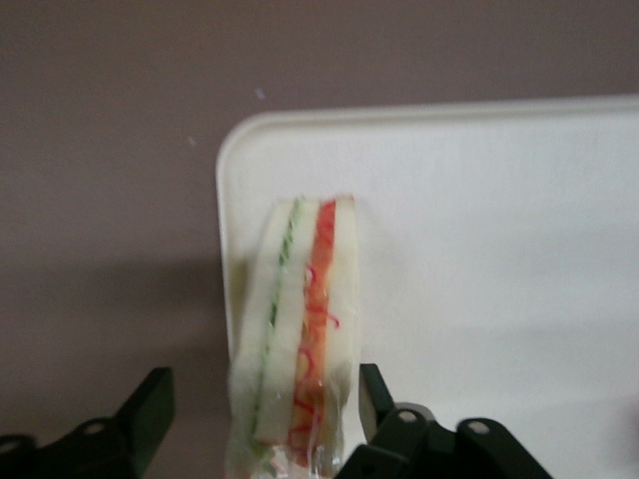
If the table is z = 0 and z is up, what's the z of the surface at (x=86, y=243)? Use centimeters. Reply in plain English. It's 0.0 centimeters up.
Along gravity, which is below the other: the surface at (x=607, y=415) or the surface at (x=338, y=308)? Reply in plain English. The surface at (x=607, y=415) is lower.
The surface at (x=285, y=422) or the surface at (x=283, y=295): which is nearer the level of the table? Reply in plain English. It's the surface at (x=283, y=295).
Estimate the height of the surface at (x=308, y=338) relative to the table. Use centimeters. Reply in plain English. Its height is 8.6 centimeters.
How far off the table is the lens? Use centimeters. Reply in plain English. It's 24.3 centimeters up.
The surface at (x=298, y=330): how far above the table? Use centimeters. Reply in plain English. It's 8.3 centimeters up.
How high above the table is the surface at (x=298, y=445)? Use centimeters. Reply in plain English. It's 10.8 centimeters up.
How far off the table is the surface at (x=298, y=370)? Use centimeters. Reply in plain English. Its height is 9.6 centimeters.
